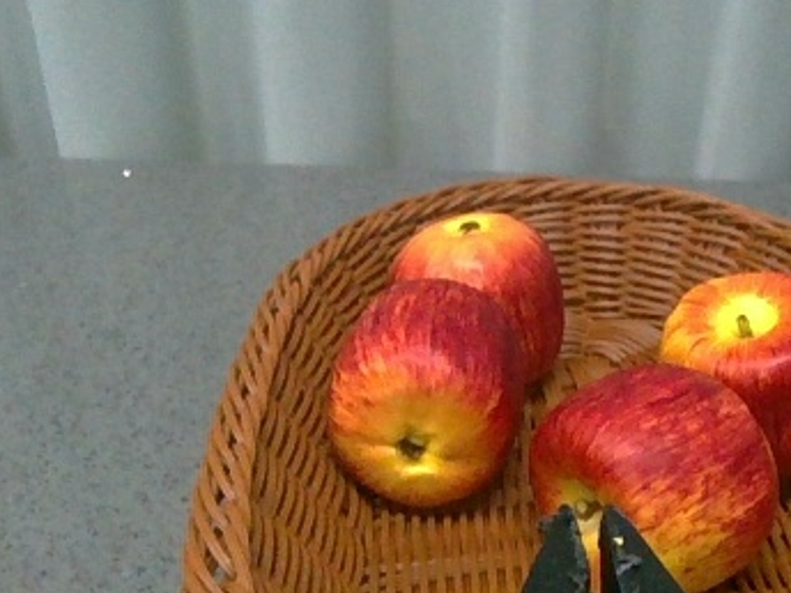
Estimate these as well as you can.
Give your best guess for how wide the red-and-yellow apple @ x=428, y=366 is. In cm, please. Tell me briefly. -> The span of the red-and-yellow apple @ x=428, y=366 from edge to edge is 6.1 centimetres.
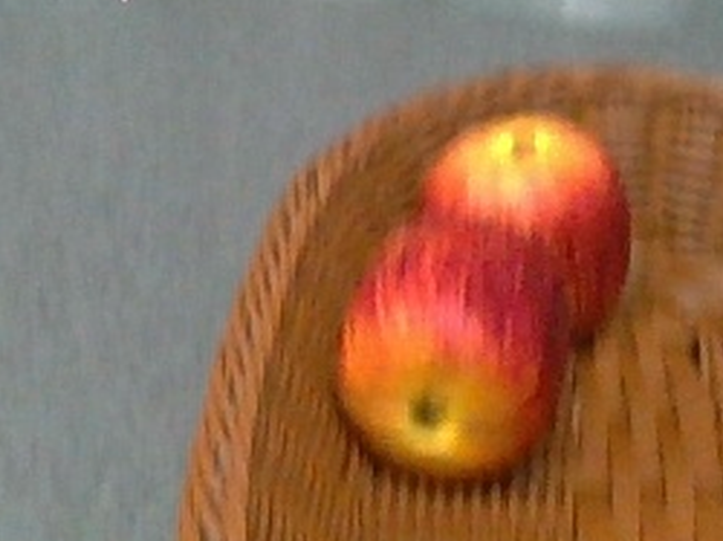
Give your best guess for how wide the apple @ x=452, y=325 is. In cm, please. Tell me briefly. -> The span of the apple @ x=452, y=325 from edge to edge is 6.0 centimetres.
